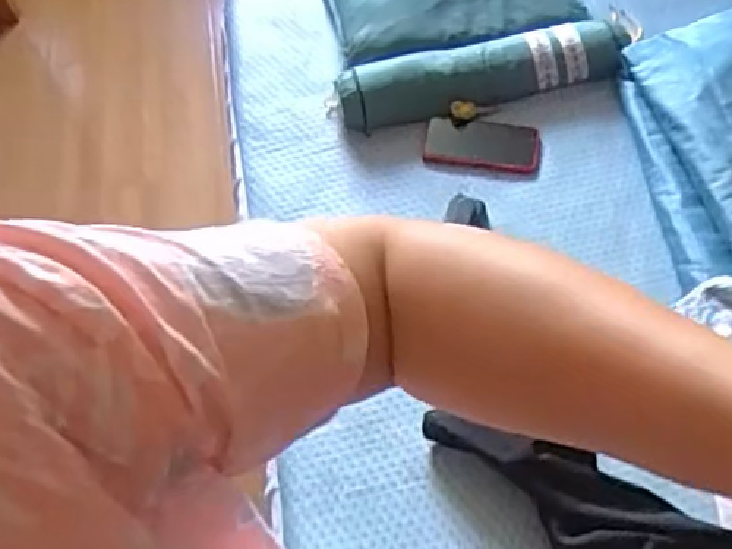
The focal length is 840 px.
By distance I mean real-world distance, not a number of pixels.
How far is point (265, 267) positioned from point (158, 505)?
0.092 m

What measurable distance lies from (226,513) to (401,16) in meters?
1.027

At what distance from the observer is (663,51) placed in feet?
3.727

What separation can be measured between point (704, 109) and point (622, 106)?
131 millimetres

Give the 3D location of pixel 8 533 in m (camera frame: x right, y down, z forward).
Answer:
(-0.092, 0.067, 0.250)

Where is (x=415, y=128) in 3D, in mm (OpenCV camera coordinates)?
(78, -218, 1221)

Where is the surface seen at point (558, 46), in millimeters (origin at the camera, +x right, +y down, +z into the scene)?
(294, -346, 1210)

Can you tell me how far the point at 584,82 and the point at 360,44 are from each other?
13.69 inches

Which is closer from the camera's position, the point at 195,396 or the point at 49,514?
the point at 49,514

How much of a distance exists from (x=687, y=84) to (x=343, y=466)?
671mm

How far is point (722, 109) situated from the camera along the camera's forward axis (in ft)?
3.443

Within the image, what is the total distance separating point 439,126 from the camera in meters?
1.214

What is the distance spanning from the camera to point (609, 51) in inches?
47.03

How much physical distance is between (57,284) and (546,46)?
1068 millimetres

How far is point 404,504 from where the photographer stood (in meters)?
0.963

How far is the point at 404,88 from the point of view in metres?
1.222

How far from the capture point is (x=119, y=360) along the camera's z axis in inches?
10.91

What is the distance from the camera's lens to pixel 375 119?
1220 mm

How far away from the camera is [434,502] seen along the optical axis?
0.959 m
